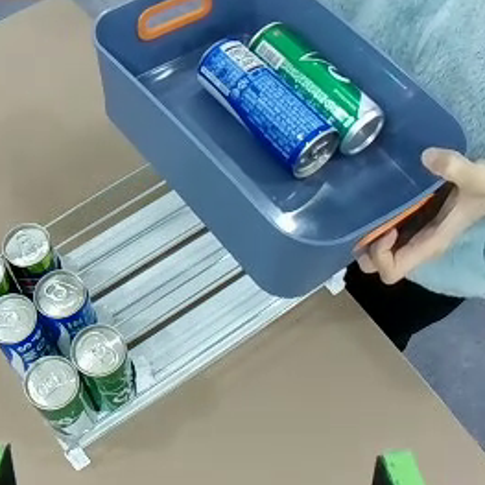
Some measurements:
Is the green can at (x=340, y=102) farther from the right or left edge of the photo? left
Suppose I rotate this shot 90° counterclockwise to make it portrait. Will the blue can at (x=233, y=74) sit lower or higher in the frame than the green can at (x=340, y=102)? lower
